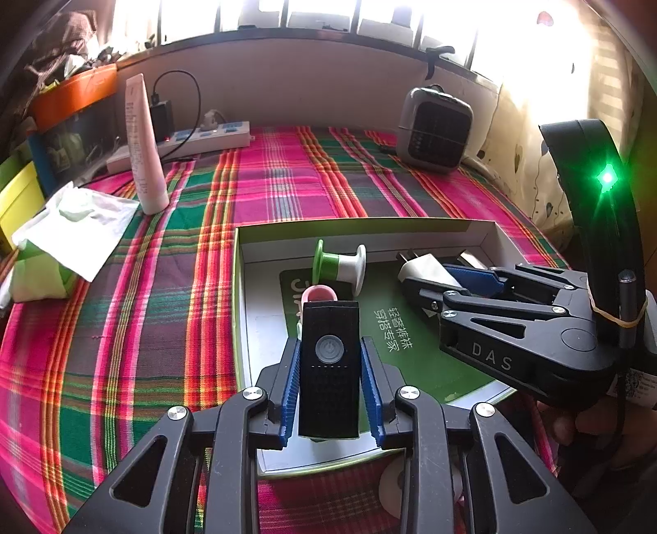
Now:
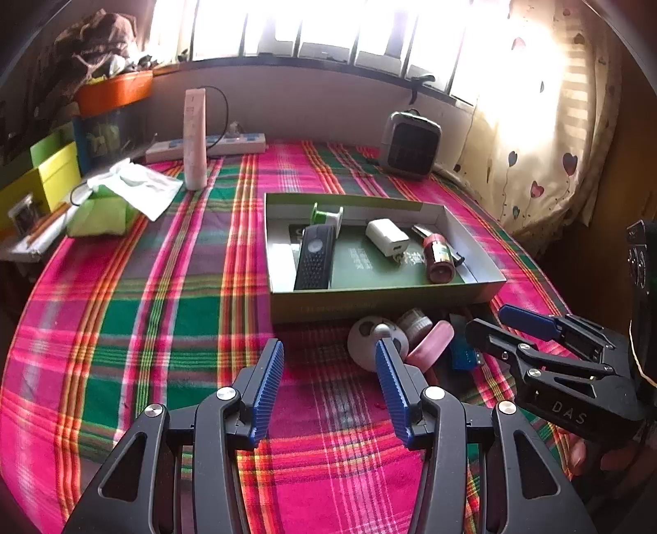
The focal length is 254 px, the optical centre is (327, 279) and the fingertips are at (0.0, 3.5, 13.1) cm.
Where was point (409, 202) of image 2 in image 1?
[452, 220]
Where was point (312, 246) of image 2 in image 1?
[325, 350]
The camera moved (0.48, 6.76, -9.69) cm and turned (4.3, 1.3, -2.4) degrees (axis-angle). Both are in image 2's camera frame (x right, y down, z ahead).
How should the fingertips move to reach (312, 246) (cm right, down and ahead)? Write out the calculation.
Same point in image 1: (325, 350)
Lens distortion: small
Without the rotation = (325, 350) rotated by (-4.3, -1.3, 2.4) degrees = (316, 371)
Parallax in y = 371 - 246 = 125 px
Pixels from centre = 371 - 279 = 92 px
Depth = (focal length * move down - pixels from centre * move ahead) / parallax = (254 * 6.76 - 92 * (-9.69)) / 125 = (1717.04 - (-891.48)) / 125 = 2608.52 / 125 = 20.9 cm
Right of the camera = (x - centre x) * depth / focal length = (312 - 327) * 20.9 / 254 = -1.2 cm
Down from the camera = (y - centre y) * depth / focal length = (246 - 279) * 20.9 / 254 = -2.7 cm
From the fingertips = (right, down, depth) - fingertips = (-1.2, -2.7, 20.9) - (0.0, 3.5, 13.1) = (-1.2, -6.2, 7.8) cm
Would the fingertips close on that exact spot? no
